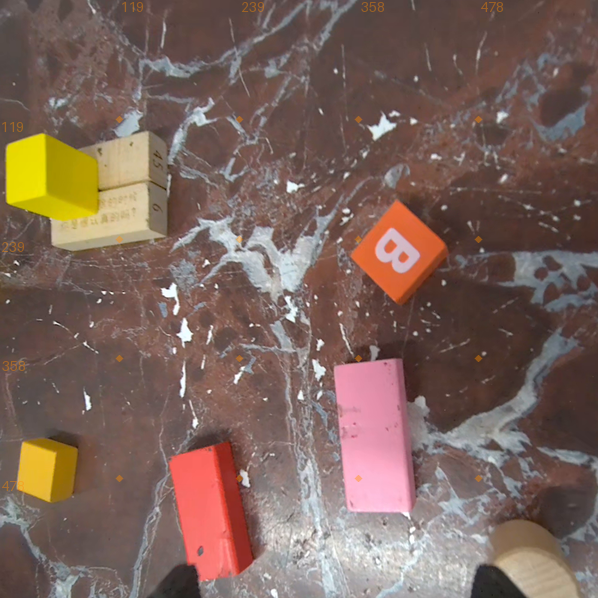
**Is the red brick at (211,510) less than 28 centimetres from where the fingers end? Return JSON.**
{"result": true}

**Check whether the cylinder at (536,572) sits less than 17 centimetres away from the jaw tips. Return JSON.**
{"result": true}

